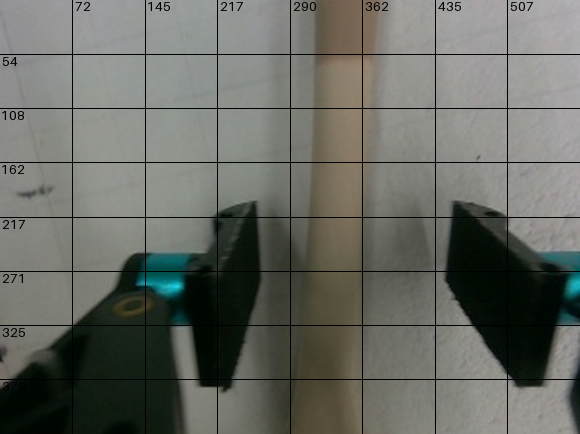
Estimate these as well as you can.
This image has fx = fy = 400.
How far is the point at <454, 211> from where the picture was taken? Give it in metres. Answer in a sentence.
The depth is 0.088 m.

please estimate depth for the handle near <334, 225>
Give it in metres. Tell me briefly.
About 0.093 m from the camera.

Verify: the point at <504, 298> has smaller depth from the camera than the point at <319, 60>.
Yes.

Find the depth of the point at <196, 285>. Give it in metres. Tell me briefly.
Looks like 0.066 m.

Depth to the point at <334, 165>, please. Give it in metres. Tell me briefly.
About 0.092 m from the camera.

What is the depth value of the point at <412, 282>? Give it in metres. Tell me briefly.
Maybe 0.110 m.

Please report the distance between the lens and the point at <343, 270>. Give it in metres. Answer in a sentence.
Its depth is about 0.093 m.

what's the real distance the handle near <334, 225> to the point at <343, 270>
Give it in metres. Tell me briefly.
Straight line: 0.011 m.

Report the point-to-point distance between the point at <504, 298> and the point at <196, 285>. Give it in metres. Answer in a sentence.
It comes to 0.054 m.

